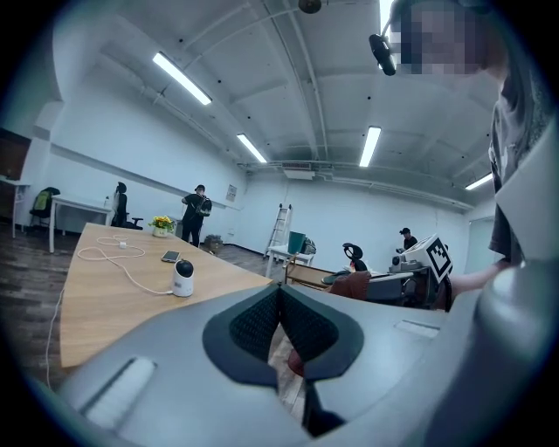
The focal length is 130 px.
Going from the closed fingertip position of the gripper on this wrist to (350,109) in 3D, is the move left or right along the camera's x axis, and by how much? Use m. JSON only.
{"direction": "right", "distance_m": 1.438}

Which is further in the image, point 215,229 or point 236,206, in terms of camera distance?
point 236,206

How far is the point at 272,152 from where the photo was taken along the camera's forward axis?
3.974m

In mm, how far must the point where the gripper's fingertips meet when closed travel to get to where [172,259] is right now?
731

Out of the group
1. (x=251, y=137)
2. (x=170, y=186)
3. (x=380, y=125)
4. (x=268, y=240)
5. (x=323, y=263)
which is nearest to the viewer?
(x=380, y=125)

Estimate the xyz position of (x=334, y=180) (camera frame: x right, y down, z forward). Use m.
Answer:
(1.632, -1.201, 3.627)

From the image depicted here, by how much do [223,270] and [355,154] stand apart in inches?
167.91

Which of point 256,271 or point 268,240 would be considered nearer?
point 256,271

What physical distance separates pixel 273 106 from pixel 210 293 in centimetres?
325.6

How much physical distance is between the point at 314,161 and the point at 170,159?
11.775 ft

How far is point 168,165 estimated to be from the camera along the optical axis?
8.015 ft

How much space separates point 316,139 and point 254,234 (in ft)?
11.770

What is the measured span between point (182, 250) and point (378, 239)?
4.410 m

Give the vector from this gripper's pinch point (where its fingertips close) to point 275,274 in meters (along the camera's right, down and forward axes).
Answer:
(-0.076, 1.197, 2.841)

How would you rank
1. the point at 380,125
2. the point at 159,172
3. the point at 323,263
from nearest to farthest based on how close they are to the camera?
the point at 380,125
the point at 159,172
the point at 323,263

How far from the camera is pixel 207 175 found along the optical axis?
11.548 feet

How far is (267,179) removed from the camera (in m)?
4.906

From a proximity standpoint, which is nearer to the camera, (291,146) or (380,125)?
(380,125)

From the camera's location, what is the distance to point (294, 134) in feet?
9.985

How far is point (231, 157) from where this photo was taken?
13.672ft

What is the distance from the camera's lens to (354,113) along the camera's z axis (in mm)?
2059

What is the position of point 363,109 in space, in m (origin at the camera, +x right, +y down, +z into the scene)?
(1.682, -2.206, 1.870)

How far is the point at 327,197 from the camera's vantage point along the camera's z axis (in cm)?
405.1

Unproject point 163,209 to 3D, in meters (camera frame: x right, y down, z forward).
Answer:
(-2.813, -0.272, 2.646)

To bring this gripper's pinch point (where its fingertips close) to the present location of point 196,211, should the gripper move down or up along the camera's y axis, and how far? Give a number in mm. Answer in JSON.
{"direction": "up", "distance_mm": 256}

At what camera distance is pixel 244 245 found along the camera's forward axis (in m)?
4.721

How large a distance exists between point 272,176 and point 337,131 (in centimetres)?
279.6
